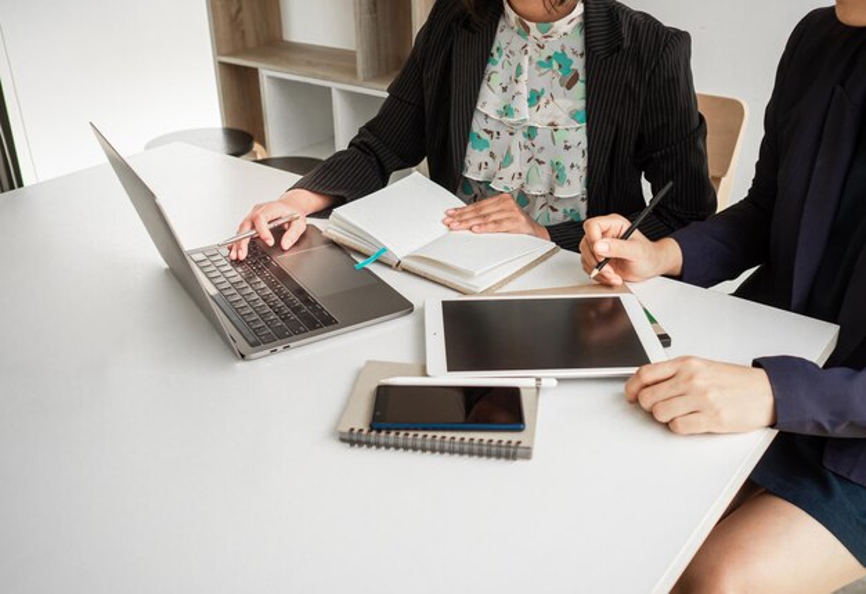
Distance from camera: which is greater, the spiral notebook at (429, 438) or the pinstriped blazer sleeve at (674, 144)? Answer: the pinstriped blazer sleeve
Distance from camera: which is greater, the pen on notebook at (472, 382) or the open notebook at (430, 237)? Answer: the open notebook
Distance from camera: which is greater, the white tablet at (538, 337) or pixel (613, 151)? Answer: pixel (613, 151)
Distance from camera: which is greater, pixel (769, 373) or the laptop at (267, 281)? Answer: the laptop at (267, 281)
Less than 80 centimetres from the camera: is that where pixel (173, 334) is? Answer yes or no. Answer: no
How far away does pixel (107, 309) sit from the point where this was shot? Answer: 137.6 centimetres
